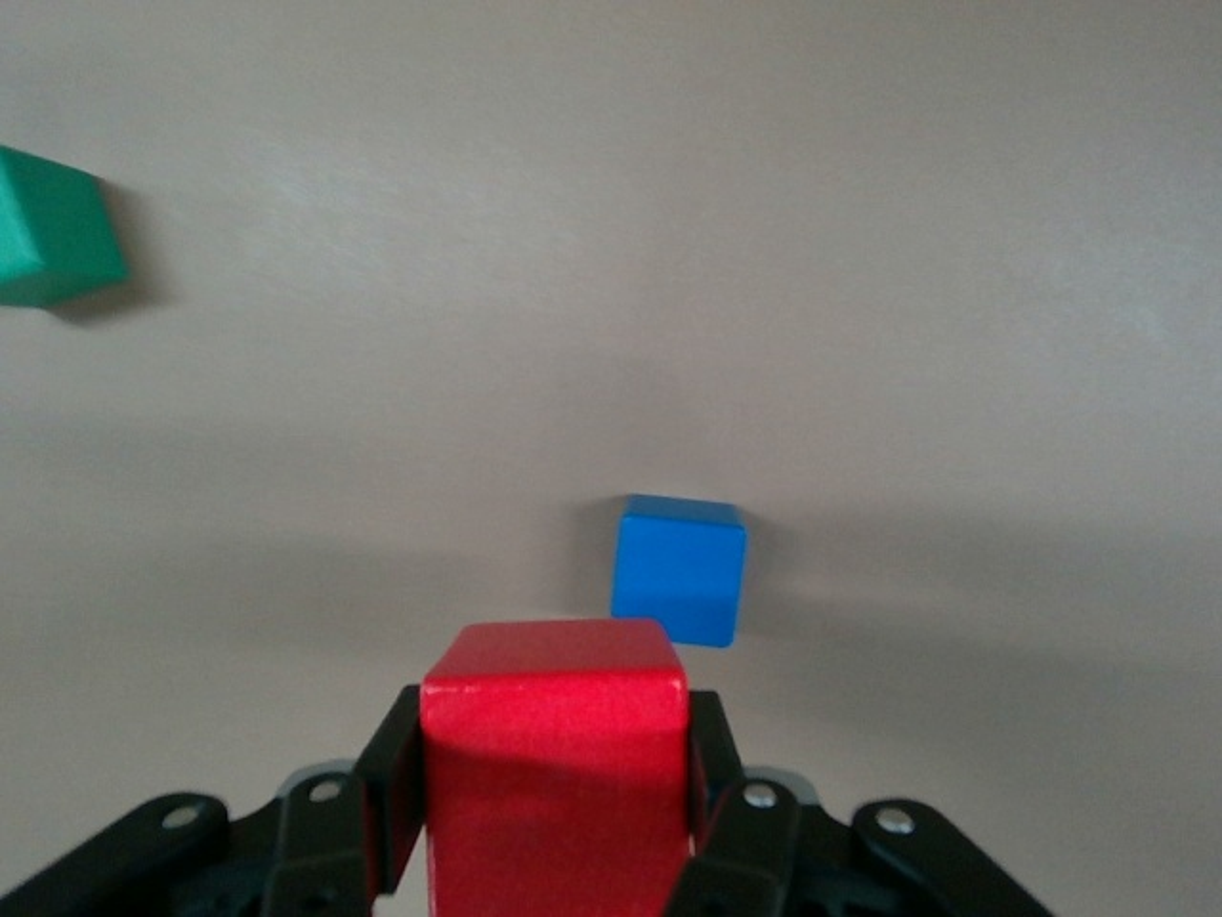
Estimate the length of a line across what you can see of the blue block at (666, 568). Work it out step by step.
Actual size ≈ 4.9 cm
Endpoints: (615, 563), (742, 577)
Apparent size = √((742 - 615)² + (577 - 563)²) = 128 px
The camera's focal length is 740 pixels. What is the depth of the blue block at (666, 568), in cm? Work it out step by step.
Distance from the camera = focal length × actual size / apparent size = 740 × 4.9 / 128 = 28.3 cm
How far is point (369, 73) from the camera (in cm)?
31.5
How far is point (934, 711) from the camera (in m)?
0.33
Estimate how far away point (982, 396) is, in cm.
31.2
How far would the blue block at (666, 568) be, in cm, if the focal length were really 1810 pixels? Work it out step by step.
Distance from the camera = focal length × actual size / apparent size = 1810 × 4.9 / 128 = 69.3 cm
